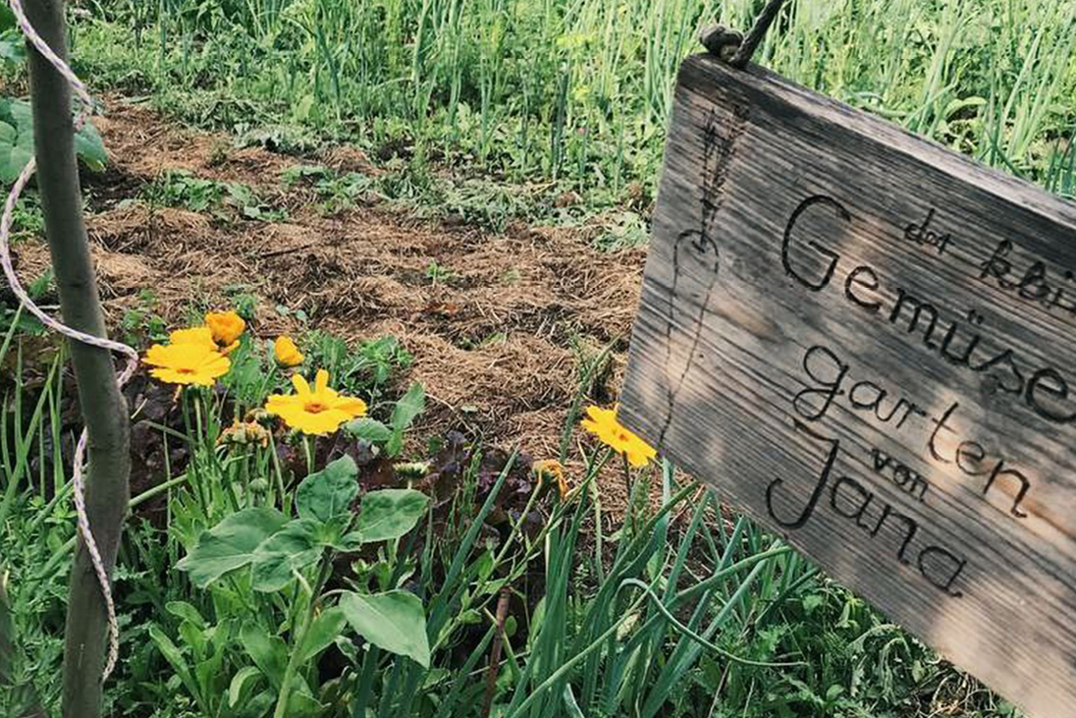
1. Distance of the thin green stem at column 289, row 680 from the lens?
Approx. 119.4 centimetres
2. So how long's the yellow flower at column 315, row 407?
Approx. 6.6 centimetres
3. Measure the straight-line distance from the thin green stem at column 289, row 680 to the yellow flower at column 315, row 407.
Approx. 19.7 centimetres
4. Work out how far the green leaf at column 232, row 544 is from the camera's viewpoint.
Approx. 116.3 centimetres
